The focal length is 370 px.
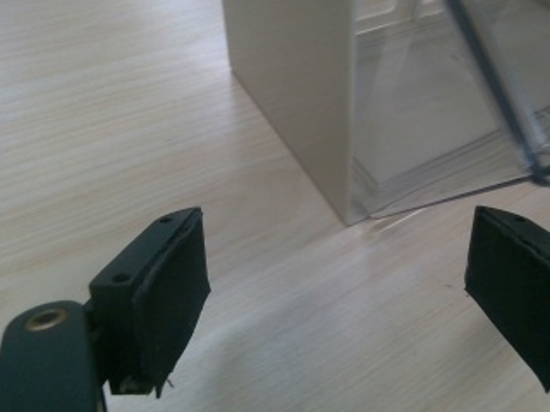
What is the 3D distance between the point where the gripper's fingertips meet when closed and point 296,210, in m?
0.056

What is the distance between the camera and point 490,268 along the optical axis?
8.6 cm

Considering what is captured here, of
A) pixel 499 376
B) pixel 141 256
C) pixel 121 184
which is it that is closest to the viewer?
pixel 141 256

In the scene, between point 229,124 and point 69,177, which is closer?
point 69,177

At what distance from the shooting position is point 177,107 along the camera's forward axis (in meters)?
0.205

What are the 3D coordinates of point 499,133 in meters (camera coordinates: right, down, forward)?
(0.122, -0.040, 0.194)

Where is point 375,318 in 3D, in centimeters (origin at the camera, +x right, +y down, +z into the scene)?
(3.8, 4.2, 13.8)

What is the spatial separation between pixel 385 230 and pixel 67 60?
20.7cm

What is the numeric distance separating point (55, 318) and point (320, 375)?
0.090 m

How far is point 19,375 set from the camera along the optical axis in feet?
0.175

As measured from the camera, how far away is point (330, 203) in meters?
0.165

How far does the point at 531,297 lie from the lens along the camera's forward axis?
0.238 feet

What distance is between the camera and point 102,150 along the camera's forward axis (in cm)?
18.7

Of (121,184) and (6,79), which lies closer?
(121,184)

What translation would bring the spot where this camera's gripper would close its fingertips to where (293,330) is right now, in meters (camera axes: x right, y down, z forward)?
(-0.011, 0.043, 0.025)

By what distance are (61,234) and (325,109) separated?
0.119 m

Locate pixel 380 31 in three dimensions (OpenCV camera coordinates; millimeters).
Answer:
(72, -119, 250)

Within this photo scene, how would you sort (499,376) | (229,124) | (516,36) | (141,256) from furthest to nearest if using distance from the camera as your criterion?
(516,36) → (229,124) → (499,376) → (141,256)

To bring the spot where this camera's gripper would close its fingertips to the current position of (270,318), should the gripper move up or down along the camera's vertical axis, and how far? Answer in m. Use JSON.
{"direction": "down", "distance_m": 0.040}

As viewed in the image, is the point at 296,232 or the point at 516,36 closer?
the point at 296,232

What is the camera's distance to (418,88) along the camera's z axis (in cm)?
21.5

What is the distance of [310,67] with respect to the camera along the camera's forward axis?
0.138 metres

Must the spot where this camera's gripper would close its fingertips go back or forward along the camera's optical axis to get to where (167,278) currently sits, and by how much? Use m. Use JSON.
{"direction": "back", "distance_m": 0.033}

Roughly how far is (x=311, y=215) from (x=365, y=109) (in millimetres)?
78

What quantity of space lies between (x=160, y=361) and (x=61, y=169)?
0.139 meters

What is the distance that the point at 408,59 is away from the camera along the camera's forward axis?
9.14 inches

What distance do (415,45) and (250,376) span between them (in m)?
0.224
